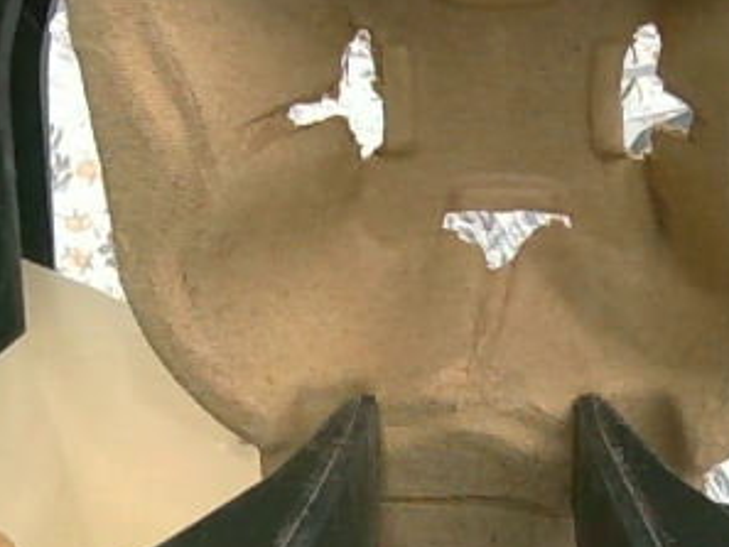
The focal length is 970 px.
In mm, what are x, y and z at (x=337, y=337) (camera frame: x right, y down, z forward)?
(-4, 11, 160)

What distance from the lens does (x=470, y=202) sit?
0.170 m

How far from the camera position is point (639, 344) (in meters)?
0.147

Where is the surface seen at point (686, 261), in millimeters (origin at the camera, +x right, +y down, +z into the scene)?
(50, -2, 147)

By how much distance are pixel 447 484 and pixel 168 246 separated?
0.179 ft

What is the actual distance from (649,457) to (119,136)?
0.272 ft

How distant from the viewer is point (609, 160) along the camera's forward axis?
0.532 ft

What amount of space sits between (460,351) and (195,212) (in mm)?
45

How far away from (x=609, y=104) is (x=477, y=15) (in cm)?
2.6

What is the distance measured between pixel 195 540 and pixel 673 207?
0.093m

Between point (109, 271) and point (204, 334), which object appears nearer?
point (204, 334)

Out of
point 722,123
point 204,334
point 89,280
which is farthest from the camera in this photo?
point 89,280

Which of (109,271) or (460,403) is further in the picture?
(109,271)

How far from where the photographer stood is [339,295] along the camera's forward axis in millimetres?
164

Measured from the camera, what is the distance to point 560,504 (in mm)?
143

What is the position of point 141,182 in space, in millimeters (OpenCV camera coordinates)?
(-31, -13, 140)

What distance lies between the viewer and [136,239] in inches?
5.65

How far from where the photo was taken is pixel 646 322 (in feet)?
0.487

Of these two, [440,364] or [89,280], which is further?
[89,280]

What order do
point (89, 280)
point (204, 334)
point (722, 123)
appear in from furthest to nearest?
point (89, 280)
point (204, 334)
point (722, 123)

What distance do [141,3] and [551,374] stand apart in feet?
0.257

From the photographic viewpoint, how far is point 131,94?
0.444ft

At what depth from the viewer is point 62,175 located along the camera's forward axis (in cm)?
65.6
